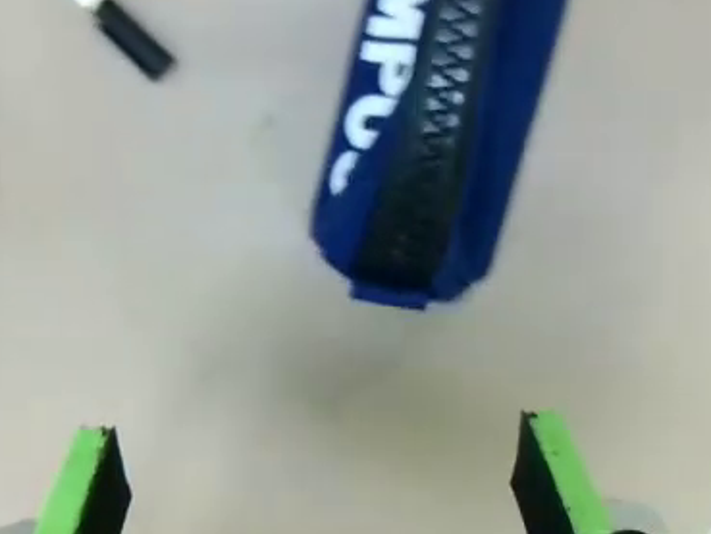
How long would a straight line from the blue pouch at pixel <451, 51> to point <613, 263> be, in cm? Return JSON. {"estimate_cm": 14.9}
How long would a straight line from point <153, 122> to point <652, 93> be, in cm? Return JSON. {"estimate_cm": 24.0}
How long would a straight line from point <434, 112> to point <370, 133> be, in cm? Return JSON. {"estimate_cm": 6.8}
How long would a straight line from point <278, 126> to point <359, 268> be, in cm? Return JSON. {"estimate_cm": 9.7}
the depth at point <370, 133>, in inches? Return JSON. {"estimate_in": 11.6}
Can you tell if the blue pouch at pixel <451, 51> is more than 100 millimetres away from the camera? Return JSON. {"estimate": true}
